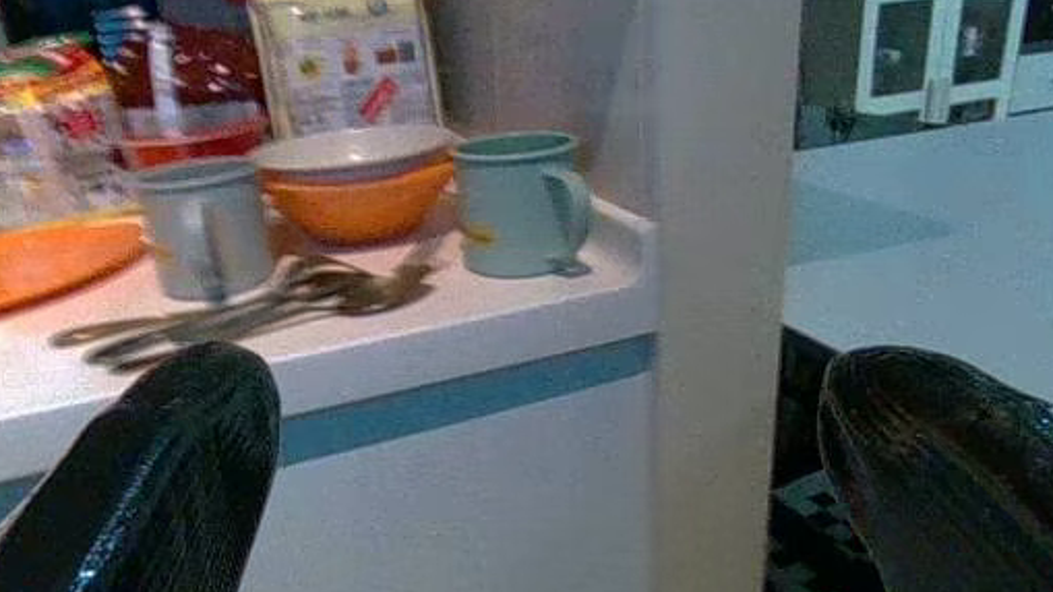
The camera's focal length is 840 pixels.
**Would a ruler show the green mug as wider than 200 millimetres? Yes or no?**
no

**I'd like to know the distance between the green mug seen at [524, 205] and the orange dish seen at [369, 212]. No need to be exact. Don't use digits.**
one hundred twenty-eight millimetres

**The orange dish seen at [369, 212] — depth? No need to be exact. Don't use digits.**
five hundred ninety-five millimetres

